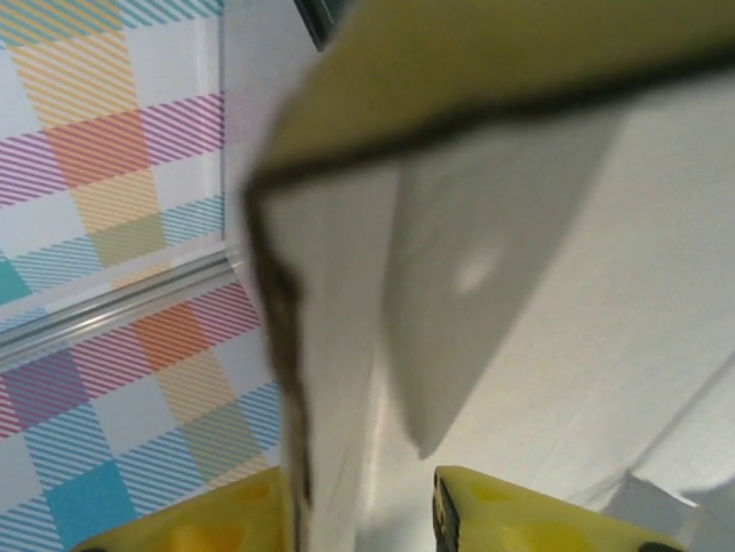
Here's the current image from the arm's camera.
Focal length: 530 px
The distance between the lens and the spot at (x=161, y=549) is 6.5 cm.
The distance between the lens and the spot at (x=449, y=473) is 8.4 cm.
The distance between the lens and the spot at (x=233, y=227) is 70.7 cm.
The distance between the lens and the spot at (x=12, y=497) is 63.1 cm.
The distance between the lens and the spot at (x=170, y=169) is 60.6 cm.
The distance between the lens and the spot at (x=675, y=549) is 6.2 cm.
